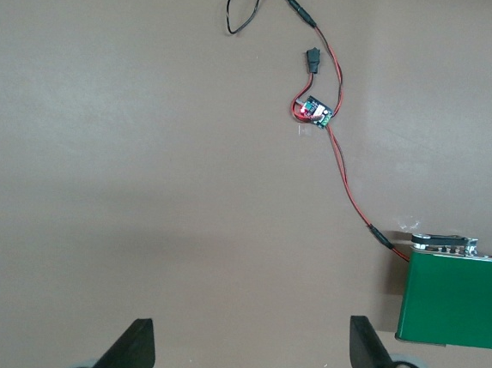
- offset from gripper axis to the small circuit board near (316,112): Right by 7.8 centimetres, up by 17.1 centimetres
- the small circuit board near (316,112) offset from the fingertips along pointing direction: 40.4 centimetres
